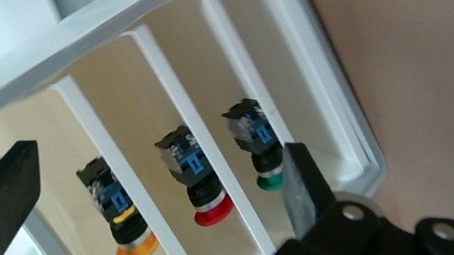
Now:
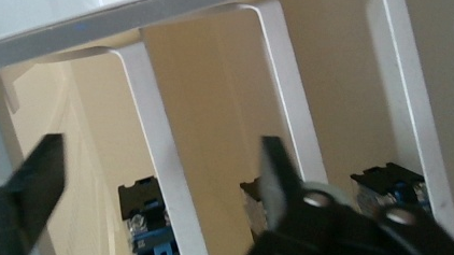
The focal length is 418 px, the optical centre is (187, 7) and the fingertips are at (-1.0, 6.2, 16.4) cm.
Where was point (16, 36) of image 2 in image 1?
out of view
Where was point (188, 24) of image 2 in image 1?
[92, 53]
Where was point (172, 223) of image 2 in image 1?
[118, 177]
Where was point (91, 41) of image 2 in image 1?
[37, 84]
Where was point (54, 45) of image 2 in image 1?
[15, 95]
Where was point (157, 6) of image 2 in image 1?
[72, 51]
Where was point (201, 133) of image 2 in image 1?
[121, 120]
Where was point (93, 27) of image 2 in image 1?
[35, 76]
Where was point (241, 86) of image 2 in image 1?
[137, 81]
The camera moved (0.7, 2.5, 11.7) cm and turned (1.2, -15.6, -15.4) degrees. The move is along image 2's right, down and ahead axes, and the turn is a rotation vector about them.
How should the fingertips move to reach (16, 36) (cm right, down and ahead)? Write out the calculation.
Same point in image 1: out of view, so can't triangulate
Estimated depth ≈ 16.6 cm
Right of the camera = (x − centre x) × depth ÷ focal length = (16 − 187) × 16.6 ÷ 418 = -6.8 cm
Down from the camera = (y − centre y) × depth ÷ focal length = (36 − 7) × 16.6 ÷ 418 = 1.2 cm
Offset = (right, down, depth) − fingertips = (-6.8, 1.2, 16.6) − (-1.0, 6.2, 16.4) = (-5.8, -5.0, 0.2) cm
Between the fingers? no
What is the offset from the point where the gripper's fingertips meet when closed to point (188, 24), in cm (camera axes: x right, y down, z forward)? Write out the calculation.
Same point in image 1: (92, 53)
Lens distortion: small
Corrected for the turn = (92, 53) rotated by (-1.2, 15.6, 15.4) degrees = (196, 49)
Parallax in y = 49 − 24 = 25 px
Pixels from centre = 49 − 7 = 42 px
Depth = (focal length × move down − pixels from centre × move ahead) ÷ parallax = (418 × 2.5 − 42 × 11.7) ÷ 25 = (1045 − 491.4) ÷ 25 = 553.6 ÷ 25 = 22.1 cm
Right of the camera = (x − centre x) × depth ÷ focal length = (188 − 187) × 22.1 ÷ 418 = 0.1 cm
Down from the camera = (y − centre y) × depth ÷ focal length = (24 − 7) × 22.1 ÷ 418 = 0.9 cm
Offset = (right, down, depth) − fingertips = (0.1, 0.9, 22.1) − (-1.0, 6.2, 16.4) = (1.1, -5.3, 5.7) cm
Between the fingers? no
